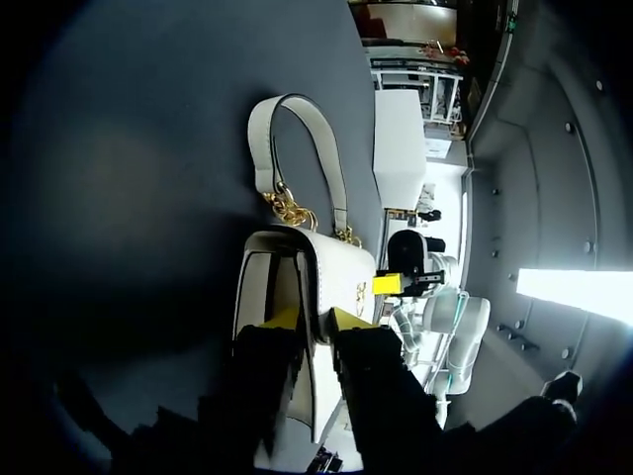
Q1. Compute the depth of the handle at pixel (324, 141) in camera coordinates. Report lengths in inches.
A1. 7.2 in.

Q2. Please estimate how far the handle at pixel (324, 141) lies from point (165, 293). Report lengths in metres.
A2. 0.176 m.

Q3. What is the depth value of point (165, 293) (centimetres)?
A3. 7.0 cm.

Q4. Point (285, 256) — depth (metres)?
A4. 0.113 m.

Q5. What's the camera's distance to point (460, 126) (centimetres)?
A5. 336.3 cm.

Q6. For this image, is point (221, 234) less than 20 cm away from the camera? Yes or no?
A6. Yes.

